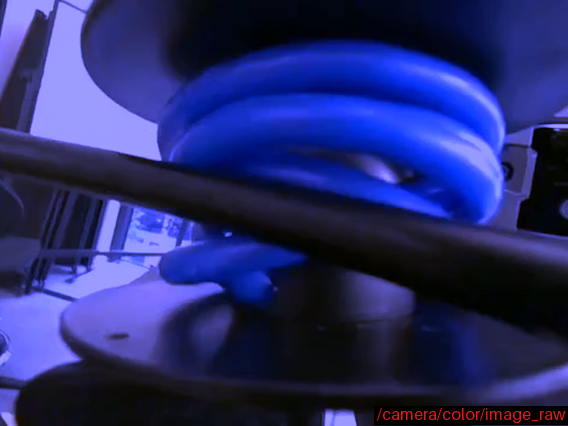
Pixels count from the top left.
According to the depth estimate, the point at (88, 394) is 3.6 centimetres from the camera.
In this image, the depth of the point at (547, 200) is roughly 14.1 centimetres.
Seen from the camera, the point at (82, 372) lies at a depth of 3.7 centimetres.
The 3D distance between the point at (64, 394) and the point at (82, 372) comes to 0.2 centimetres.
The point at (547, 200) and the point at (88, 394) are 16.0 centimetres apart.
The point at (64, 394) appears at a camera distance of 3.5 centimetres.
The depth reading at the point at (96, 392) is 3.6 centimetres.
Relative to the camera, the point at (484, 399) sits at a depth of 3.5 centimetres.
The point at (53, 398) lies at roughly 3.6 centimetres from the camera.
